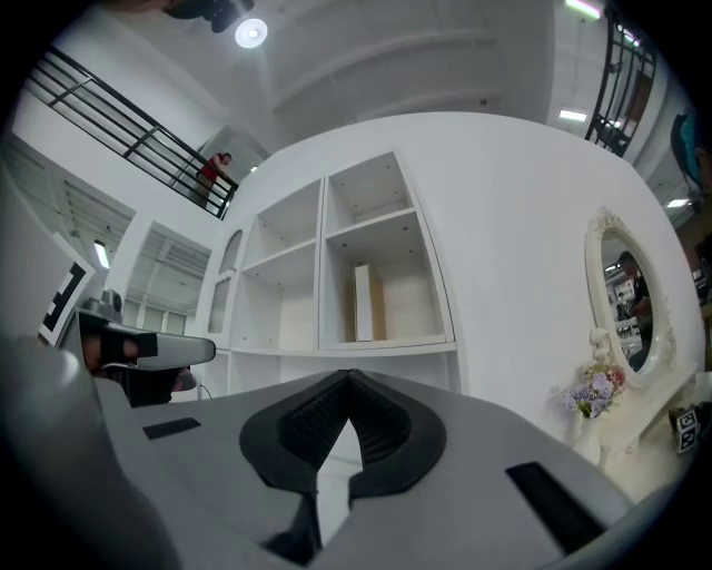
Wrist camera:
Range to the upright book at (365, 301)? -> The depth is 44.6 cm.
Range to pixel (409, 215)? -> The depth is 39.2 cm.
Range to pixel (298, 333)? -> The depth is 69.3 cm.
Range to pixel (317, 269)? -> The depth is 44.5 cm.
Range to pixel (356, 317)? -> The depth is 44.4 cm.
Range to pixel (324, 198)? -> The depth is 54.1 cm.
